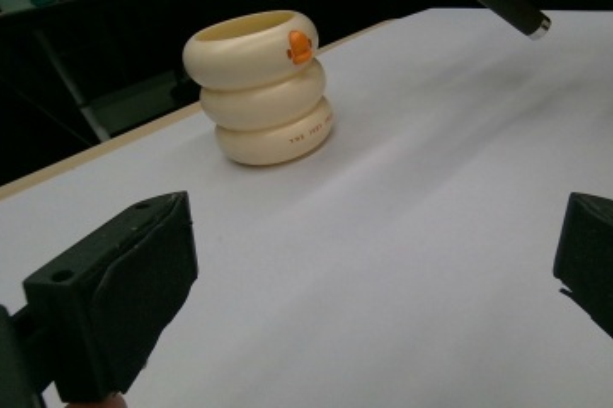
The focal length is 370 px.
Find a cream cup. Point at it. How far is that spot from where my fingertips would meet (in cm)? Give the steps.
Where the fingertips would meet: at (380, 228), depth ≈ 11.4 cm
Cream cup: at (254, 48), depth ≈ 24.7 cm
Ahead = object depth − fingertip depth = 24.7 − 11.4 = 13.3 cm
Right of the fingertips ≈ -7.3 cm
Down from the fingertips ≈ -11.2 cm
Distance = √(ahead² + right² + down²) = √(13.3² + (-7.3)² + (-11.2)²) = 18.9 cm
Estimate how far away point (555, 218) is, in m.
0.213
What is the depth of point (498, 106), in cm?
33.2
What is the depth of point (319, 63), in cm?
29.1
